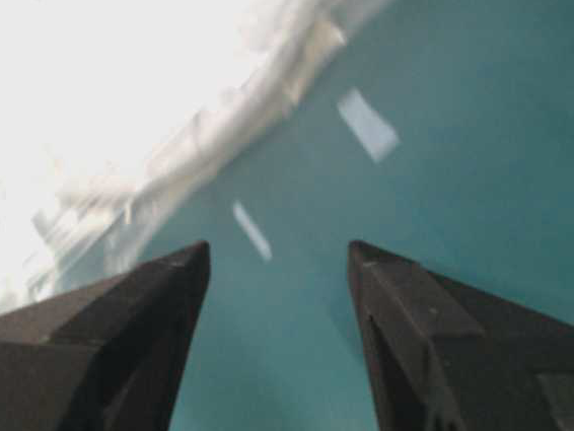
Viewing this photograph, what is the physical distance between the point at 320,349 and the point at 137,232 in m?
0.071

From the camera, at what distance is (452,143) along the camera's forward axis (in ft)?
0.571

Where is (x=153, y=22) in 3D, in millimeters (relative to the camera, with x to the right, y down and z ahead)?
(-41, -59, 205)

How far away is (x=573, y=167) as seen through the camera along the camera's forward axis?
0.163m

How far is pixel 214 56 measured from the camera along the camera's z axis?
0.648 ft

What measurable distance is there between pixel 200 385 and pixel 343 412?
47mm

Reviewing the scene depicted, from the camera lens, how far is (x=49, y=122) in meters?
0.222

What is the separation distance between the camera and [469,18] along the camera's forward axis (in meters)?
0.173

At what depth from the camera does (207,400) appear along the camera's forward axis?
0.202 meters

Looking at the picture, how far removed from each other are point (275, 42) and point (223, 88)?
0.81 inches

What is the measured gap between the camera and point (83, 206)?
0.218 m

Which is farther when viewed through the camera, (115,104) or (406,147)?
(115,104)

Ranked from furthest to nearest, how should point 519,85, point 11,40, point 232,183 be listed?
point 11,40
point 232,183
point 519,85

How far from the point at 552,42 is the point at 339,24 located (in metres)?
0.056

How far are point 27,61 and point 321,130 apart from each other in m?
0.109

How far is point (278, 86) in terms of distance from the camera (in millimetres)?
193

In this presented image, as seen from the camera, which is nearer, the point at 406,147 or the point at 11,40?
the point at 406,147

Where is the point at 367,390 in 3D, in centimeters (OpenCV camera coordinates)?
(2.2, 4.8, 18.1)

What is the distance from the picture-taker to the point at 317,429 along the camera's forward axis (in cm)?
18.7

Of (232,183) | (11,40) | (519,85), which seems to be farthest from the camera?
(11,40)

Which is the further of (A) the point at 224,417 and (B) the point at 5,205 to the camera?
(B) the point at 5,205

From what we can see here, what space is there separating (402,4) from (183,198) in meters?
0.086

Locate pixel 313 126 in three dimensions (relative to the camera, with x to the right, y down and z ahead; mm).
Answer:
(8, -25, 188)
